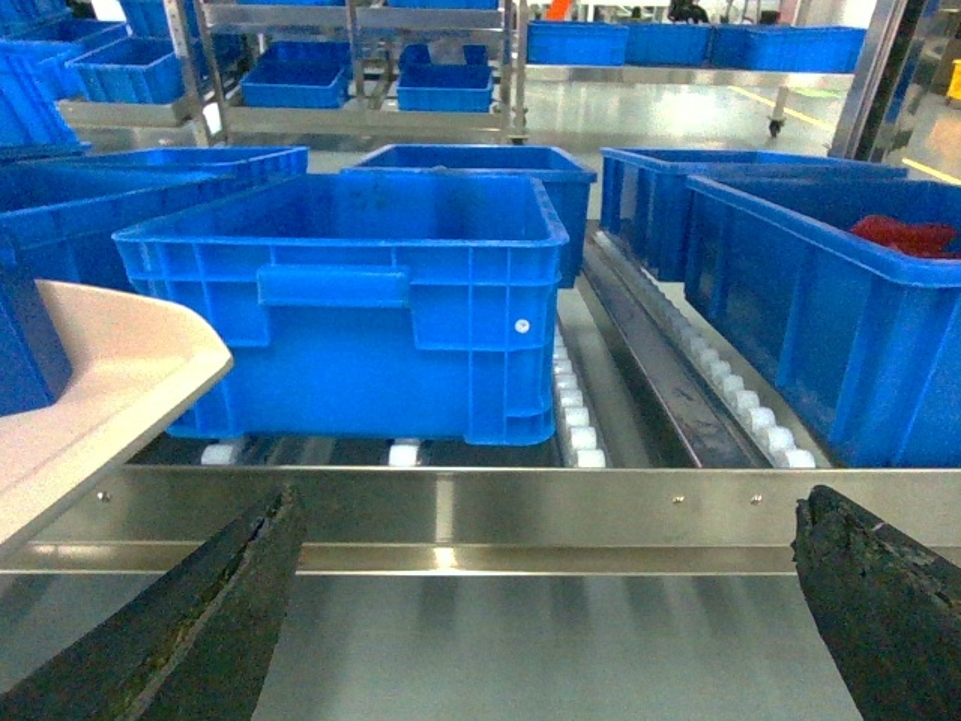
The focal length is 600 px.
Query: Still short of the large blue crate at pixel (382, 304) after the jaws advance 40 cm straight ahead? Answer yes or no.
Result: no
Query: What's the lateral misalignment of the large blue crate at pixel (382, 304) relative to the jaws in centimeters? Round it. Use signs: + is right.
Result: -9
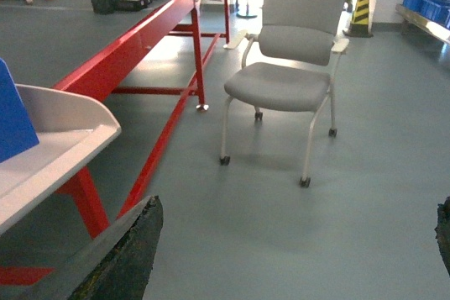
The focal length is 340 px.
Query: Still short of the large blue crate at pixel (13, 132) after the jaws advance 40 cm straight ahead? Answer yes or no.
Result: no
Query: What's the lateral misalignment of the large blue crate at pixel (13, 132) relative to the jaws in centimeters? Round it. Positive means right.
Result: -23
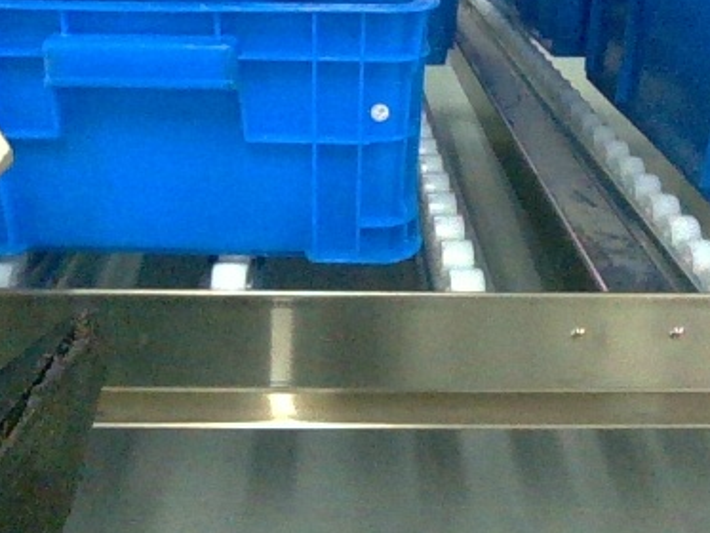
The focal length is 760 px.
Query: Still short of the large blue crate at pixel (198, 84) after the jaws advance 56 cm straight ahead? Answer yes or no.
Result: no
Query: What's the lateral misalignment of the large blue crate at pixel (198, 84) relative to the jaws in centimeters? Round it. Positive means right.
Result: -9
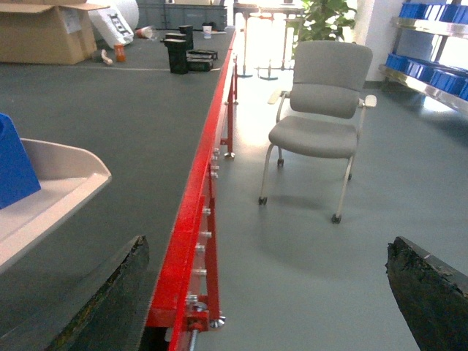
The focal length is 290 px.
Query: Still short of the large blue crate at pixel (18, 179) after the jaws advance 30 cm straight ahead? Answer yes or no.
Result: no
Query: What's the lateral misalignment of the large blue crate at pixel (18, 179) relative to the jaws in centimeters? Round it. Positive means right.
Result: -23
